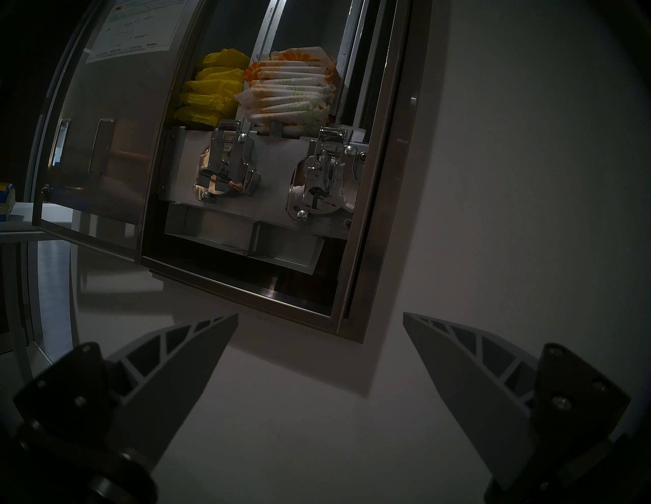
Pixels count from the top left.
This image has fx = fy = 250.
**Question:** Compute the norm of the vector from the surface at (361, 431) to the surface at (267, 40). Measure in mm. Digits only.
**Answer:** 523

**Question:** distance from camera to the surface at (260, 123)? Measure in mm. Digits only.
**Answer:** 273

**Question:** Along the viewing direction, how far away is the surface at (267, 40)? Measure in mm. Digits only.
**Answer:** 278

